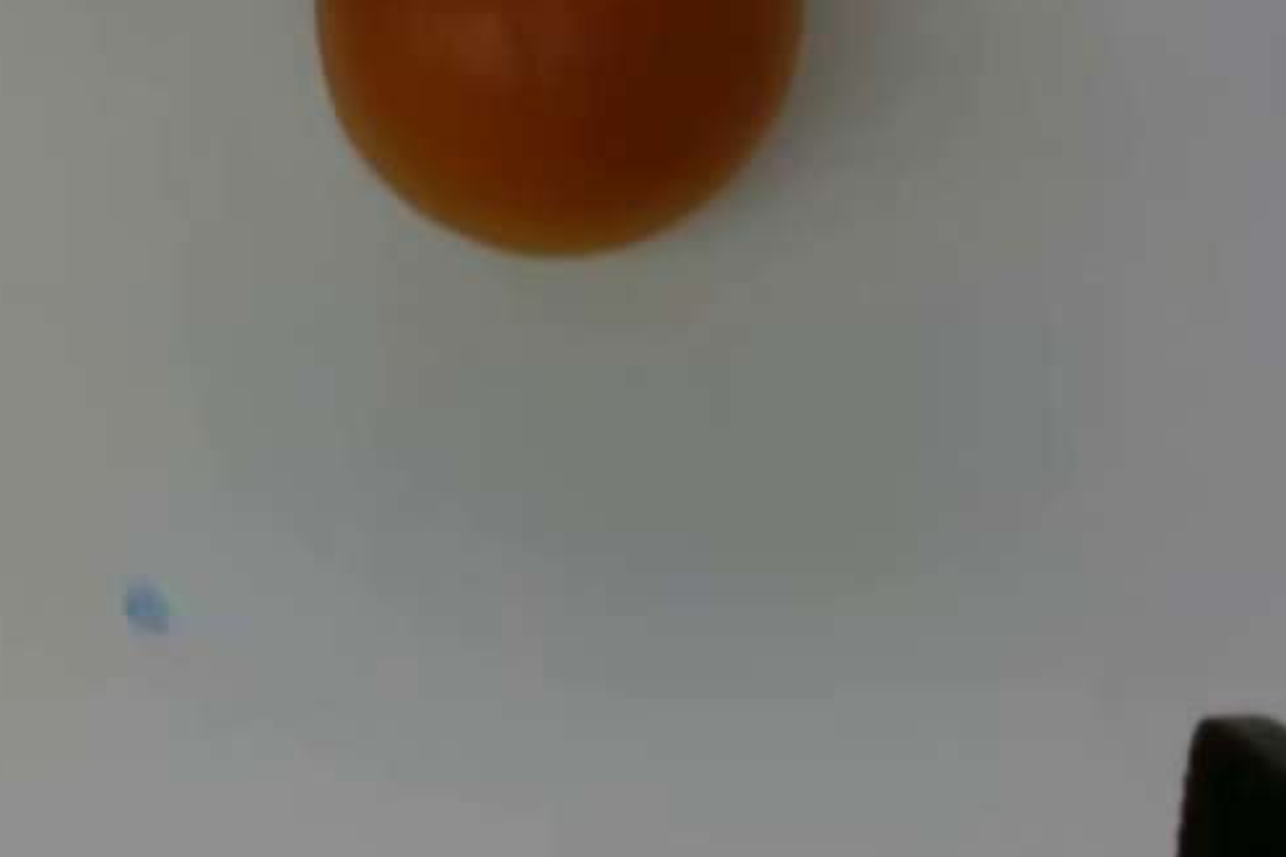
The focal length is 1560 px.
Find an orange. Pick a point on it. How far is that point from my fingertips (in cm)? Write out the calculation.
Where the fingertips would meet: at (561, 820), depth: about 12.0 cm
Orange: at (559, 19), depth: about 19.5 cm
Forward = object depth - fingertip depth = 19.5 - 12.0 = 7.5 cm
Right of the fingertips: about 0.3 cm
Down from the fingertips: about -8.0 cm
Distance = sqrt(forward^2 + right^2 + down^2) = sqrt(7.5^2 + 0.3^2 + (-8.0)^2) = 11.0 cm
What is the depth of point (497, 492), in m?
0.25
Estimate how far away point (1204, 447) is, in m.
0.24
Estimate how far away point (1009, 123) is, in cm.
24.2
